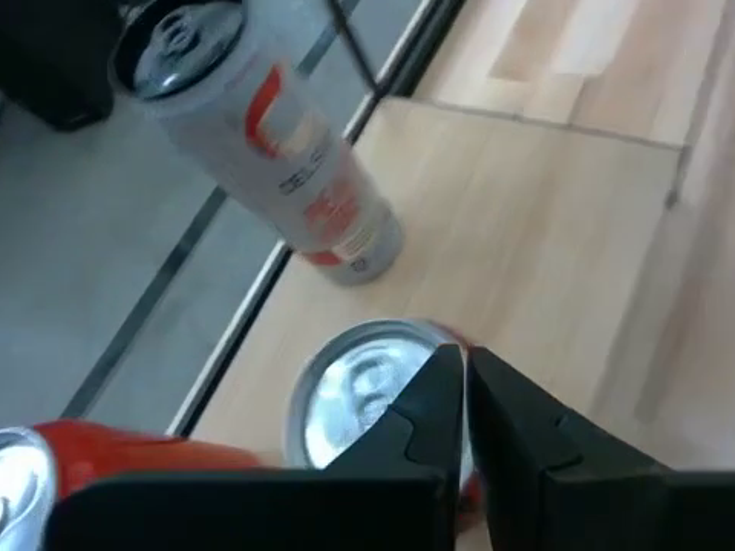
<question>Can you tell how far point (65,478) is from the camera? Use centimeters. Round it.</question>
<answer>16cm.</answer>
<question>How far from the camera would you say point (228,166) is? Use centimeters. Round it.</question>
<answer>19cm.</answer>
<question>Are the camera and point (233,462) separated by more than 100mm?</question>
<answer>Yes.</answer>
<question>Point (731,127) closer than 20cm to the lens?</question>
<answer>No.</answer>
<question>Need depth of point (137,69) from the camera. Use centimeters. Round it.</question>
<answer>18cm.</answer>
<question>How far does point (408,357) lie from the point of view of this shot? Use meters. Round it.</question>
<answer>0.13m.</answer>
